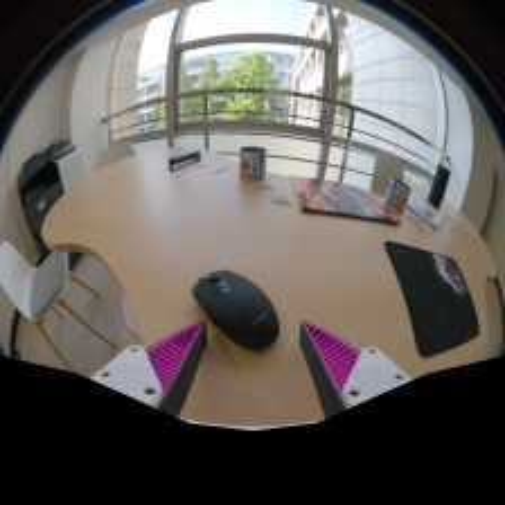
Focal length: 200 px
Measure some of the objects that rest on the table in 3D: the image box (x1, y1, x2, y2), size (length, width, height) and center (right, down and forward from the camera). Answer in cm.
- black computer mouse: [192, 271, 280, 349], [10.1, 5.5, 3.8], [-1.8, 6.0, 20.0] cm

